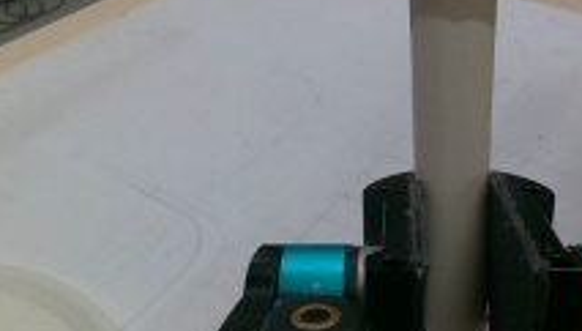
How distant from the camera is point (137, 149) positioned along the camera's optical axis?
359 mm

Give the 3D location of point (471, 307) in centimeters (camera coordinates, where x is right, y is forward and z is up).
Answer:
(2.8, 8.9, -2.2)

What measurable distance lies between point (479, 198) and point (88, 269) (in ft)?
0.79

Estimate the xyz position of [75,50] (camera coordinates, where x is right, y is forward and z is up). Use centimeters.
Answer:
(-14.7, 45.2, 7.9)

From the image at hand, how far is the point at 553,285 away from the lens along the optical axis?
6.8 centimetres

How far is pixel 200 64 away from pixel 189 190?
128mm

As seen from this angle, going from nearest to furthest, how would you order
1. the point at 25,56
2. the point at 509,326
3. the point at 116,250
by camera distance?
the point at 509,326, the point at 116,250, the point at 25,56

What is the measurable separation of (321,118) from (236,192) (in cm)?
7.7

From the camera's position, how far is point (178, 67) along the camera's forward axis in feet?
1.39

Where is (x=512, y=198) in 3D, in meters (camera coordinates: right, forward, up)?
(0.033, 0.083, -0.005)

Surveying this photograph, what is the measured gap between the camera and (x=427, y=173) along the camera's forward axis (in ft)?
0.29

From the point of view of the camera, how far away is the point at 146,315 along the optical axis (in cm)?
26.6

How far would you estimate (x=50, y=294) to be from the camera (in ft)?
0.88

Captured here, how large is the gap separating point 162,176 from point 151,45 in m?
0.15

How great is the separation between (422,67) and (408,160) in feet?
0.79

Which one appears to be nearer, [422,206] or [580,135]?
[422,206]

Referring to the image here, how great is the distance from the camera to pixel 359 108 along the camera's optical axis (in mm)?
370

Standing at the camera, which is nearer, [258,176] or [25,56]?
[258,176]

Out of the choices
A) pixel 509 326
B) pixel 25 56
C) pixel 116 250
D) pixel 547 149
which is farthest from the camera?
pixel 25 56

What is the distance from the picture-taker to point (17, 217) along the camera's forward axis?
1.064 ft

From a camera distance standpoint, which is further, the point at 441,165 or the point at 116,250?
the point at 116,250

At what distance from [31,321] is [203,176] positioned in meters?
0.11

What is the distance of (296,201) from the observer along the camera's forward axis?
31.2cm
